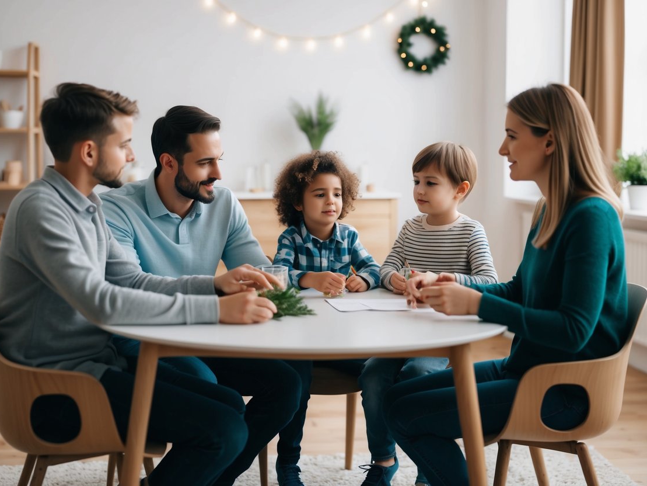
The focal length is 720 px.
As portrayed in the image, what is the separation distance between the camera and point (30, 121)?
4264mm

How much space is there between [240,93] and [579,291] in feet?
11.4

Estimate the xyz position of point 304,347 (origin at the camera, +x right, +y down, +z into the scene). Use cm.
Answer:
(-4, 20, 140)

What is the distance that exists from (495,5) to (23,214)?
3.84m

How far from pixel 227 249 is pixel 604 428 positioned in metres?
1.25

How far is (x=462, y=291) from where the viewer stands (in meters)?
1.65

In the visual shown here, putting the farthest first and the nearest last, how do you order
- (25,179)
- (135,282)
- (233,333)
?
1. (25,179)
2. (135,282)
3. (233,333)

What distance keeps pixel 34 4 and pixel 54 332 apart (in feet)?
11.5

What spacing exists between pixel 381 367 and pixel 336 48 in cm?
315

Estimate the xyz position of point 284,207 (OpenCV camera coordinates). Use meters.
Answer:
(-0.13, -0.12, 2.51)

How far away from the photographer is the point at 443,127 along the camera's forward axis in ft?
15.9

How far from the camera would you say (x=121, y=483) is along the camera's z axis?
159 cm

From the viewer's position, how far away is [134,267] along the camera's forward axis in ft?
6.26

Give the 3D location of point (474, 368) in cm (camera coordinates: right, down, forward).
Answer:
(41, 34, 194)

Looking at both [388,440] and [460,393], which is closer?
[460,393]

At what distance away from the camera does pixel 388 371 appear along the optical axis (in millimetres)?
2032

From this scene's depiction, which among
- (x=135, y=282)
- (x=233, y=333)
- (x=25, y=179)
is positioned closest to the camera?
(x=233, y=333)

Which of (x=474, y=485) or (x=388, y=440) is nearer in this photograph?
(x=474, y=485)

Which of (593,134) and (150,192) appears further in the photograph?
(150,192)

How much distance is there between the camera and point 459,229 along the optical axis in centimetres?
227

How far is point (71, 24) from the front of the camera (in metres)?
4.50

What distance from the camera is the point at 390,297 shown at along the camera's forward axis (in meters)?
2.05

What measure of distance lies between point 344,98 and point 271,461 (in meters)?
2.78
